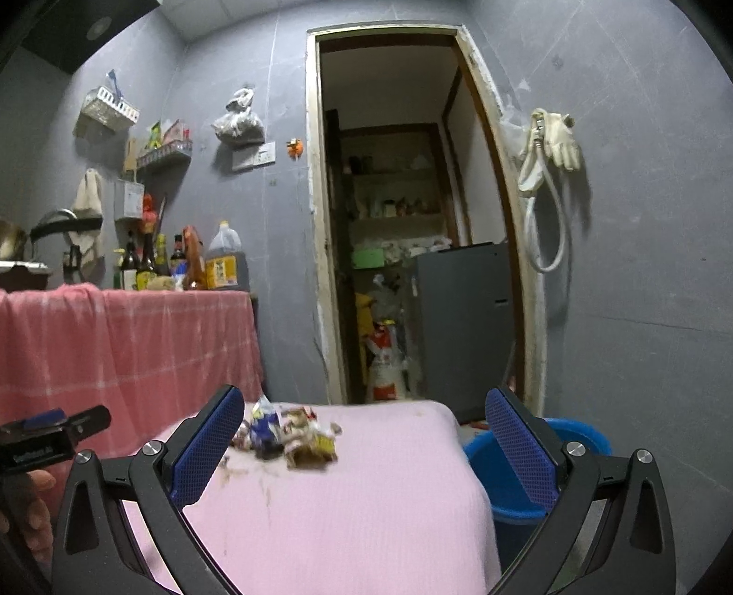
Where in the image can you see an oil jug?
(225, 267)

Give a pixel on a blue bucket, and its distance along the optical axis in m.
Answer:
[496,476], 0.453 m

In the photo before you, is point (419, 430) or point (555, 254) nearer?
point (419, 430)

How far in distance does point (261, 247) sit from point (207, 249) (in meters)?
0.222

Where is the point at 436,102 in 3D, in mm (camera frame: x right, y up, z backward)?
(570, 1589, -1906)

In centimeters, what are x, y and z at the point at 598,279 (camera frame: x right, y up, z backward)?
(69.4, 5.9, -65.1)

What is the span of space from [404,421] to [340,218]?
5.052ft

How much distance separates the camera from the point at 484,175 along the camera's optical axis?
1511 millimetres

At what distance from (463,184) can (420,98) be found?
32.83 inches

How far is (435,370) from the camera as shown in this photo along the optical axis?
4.139 ft

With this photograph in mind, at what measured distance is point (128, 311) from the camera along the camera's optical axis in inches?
13.53

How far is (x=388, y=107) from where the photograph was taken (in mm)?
1968

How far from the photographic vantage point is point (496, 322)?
1.258 meters

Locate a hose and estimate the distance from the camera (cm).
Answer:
(564,234), 75.9 cm

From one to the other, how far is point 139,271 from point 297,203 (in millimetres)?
581

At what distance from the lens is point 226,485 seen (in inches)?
9.16

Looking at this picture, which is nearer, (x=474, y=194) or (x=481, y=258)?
(x=481, y=258)

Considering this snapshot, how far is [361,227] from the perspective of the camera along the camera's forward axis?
7.184 ft

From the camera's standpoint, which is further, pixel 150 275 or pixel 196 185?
pixel 196 185

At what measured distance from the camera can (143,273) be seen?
70.5 cm

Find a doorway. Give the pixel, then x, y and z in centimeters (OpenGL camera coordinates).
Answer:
(407, 225), at (32.4, 56.2, -219.1)

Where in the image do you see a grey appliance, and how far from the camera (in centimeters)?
[464, 323], 125.7 centimeters
